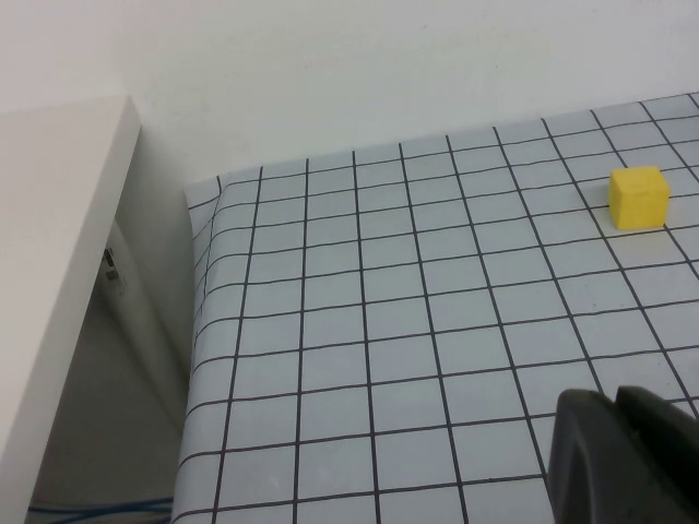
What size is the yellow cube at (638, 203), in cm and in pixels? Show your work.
Actual size ≈ 5.2 cm
Endpoints: (638, 167), (638, 227)
Size in pixels = 227 - 167 = 60 px
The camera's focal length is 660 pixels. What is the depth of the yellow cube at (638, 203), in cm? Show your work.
Depth = focal length * actual size / size in pixels = 660 * 5.2 / 60 = 57.2 cm
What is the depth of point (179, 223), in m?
0.792
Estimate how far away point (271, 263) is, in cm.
62.4
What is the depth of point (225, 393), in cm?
50.3
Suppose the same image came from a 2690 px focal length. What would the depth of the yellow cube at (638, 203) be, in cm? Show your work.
Depth = focal length * actual size / size in pixels = 2690 * 5.2 / 60 = 233.1 cm
